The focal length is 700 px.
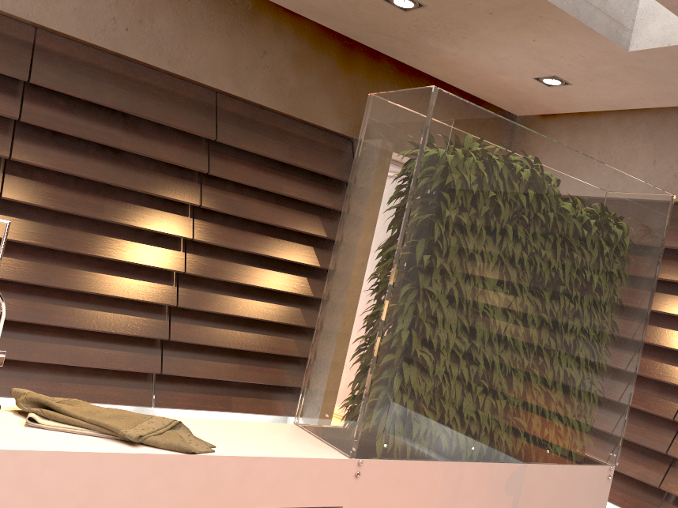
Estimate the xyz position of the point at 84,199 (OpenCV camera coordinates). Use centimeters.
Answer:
(-129, -28, 359)

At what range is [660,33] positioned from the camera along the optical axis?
321 centimetres

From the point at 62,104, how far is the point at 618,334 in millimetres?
2827

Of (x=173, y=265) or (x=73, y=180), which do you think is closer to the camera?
(x=73, y=180)

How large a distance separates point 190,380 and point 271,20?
2141 mm

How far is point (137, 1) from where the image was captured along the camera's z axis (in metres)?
3.65

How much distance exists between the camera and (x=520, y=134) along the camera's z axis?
8.01 ft

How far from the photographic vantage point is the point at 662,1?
276cm

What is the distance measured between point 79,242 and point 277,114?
55.4 inches

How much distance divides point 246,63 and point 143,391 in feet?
6.34

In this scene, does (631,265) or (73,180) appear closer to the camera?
(631,265)

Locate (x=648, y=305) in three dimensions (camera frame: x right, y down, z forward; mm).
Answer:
(1334, 222, 2996)

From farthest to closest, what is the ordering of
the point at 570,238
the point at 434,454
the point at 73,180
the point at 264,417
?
the point at 264,417 → the point at 73,180 → the point at 570,238 → the point at 434,454

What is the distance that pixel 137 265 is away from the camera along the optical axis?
3839 millimetres

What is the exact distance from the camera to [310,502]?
6.97ft

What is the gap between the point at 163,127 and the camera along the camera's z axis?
383 cm

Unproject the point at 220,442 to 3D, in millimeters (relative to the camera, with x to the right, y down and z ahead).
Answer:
(-346, 550, 2056)

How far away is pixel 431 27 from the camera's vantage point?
3.63 m

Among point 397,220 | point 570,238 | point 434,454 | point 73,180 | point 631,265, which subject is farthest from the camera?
point 73,180

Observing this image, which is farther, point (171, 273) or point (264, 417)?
point (264, 417)

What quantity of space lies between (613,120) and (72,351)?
142 inches

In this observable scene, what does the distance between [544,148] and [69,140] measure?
2.36 meters

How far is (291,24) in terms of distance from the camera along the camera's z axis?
4.16 metres
